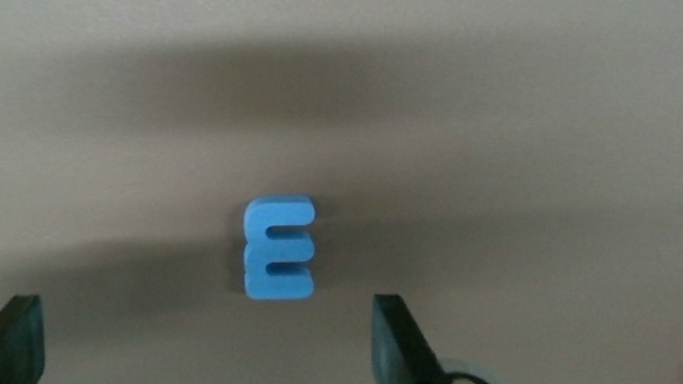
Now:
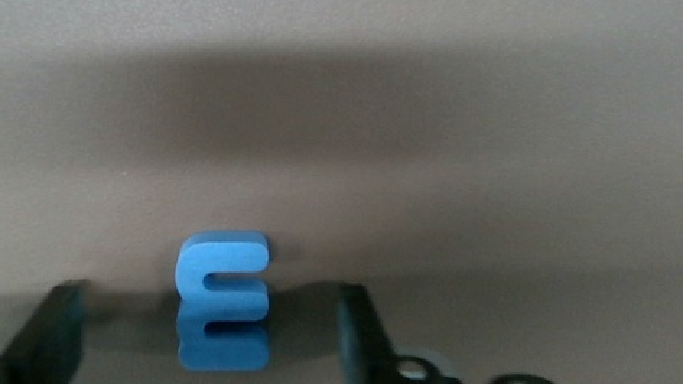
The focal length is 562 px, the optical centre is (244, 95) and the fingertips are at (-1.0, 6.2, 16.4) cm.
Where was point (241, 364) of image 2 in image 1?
[295, 294]
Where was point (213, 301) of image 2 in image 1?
[273, 247]
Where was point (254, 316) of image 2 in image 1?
[304, 258]
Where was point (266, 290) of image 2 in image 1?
[312, 239]
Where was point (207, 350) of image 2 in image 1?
[268, 283]
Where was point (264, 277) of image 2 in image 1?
[311, 229]
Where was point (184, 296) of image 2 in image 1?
[250, 242]
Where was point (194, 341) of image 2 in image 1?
[258, 277]
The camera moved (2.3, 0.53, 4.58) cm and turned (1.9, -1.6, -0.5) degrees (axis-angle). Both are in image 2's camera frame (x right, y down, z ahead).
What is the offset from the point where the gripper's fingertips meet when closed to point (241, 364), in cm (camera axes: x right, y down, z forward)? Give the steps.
Match in image 1: (295, 294)
Lens distortion: small
Without the rotation = (295, 294) rotated by (-1.9, 1.6, 0.5) degrees = (310, 316)
Parallax in x = 310 - 241 = 69 px
Pixels from centre = 310 - 244 = 66 px
Depth = (focal length * move right - pixels from centre * move ahead) / parallax = (562 * 2.3 - 66 * 4.58) / 69 = (1292.6 - 302.28) / 69 = 990.32 / 69 = 14.4 cm
Right of the camera = (x - centre x) * depth / focal length = (241 - 244) * 14.4 / 562 = -0.1 cm
Down from the camera = (y - centre y) * depth / focal length = (364 - 95) * 14.4 / 562 = 6.9 cm
From the fingertips = (right, down, depth) - fingertips = (-0.1, 6.9, 14.4) - (-1.0, 6.2, 16.4) = (0.9, 0.7, -2.0) cm
Is that point where the fingertips would close? yes
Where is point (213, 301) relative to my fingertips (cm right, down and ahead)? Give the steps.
Match in image 1: (273, 247)
Lens distortion: small
Without the rotation = (273, 247) rotated by (-1.9, 1.6, 0.5) degrees = (288, 268)
Parallax in x = 288 - 213 = 75 px
Pixels from centre = 288 - 244 = 44 px
Depth = (focal length * move right - pixels from centre * move ahead) / parallax = (562 * 2.3 - 44 * 4.58) / 75 = (1292.6 - 201.52) / 75 = 1091.08 / 75 = 14.5 cm
Right of the camera = (x - centre x) * depth / focal length = (213 - 244) * 14.5 / 562 = -0.8 cm
Down from the camera = (y - centre y) * depth / focal length = (301 - 95) * 14.5 / 562 = 5.3 cm
From the fingertips = (right, down, depth) - fingertips = (-0.8, 5.3, 14.5) - (-1.0, 6.2, 16.4) = (0.2, -0.9, -1.9) cm
Is that point where the fingertips would close? maybe
